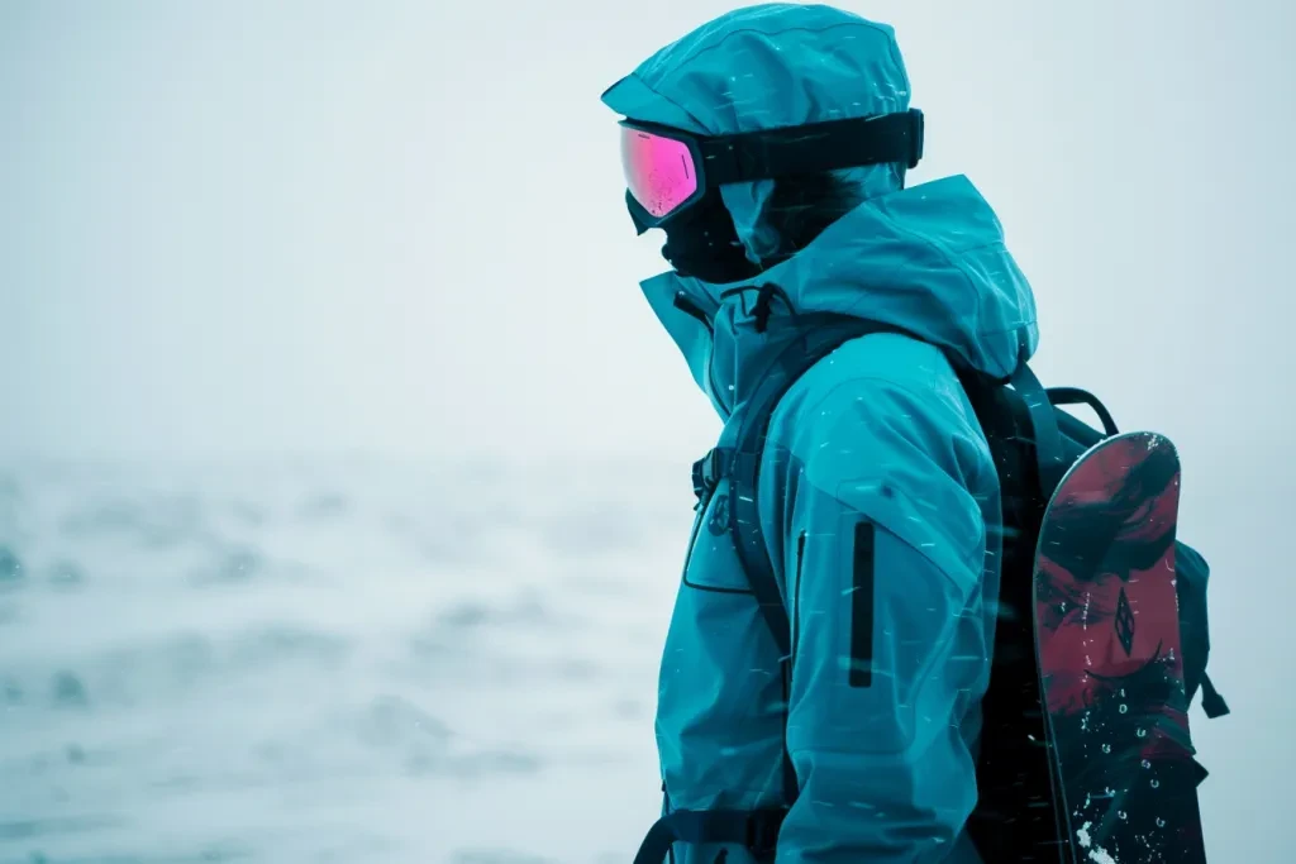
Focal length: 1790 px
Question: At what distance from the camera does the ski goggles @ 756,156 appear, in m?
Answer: The camera sees the ski goggles @ 756,156 at a depth of 1.563m.

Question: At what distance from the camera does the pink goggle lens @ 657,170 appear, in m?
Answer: The camera sees the pink goggle lens @ 657,170 at a depth of 1.668m.

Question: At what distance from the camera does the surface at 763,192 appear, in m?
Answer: The camera sees the surface at 763,192 at a depth of 1.579m.

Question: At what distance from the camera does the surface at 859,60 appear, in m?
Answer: The camera sees the surface at 859,60 at a depth of 1.573m.

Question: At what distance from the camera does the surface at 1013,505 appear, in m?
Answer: The camera sees the surface at 1013,505 at a depth of 1.476m.

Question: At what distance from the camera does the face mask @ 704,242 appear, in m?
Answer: The camera sees the face mask @ 704,242 at a depth of 1.673m.

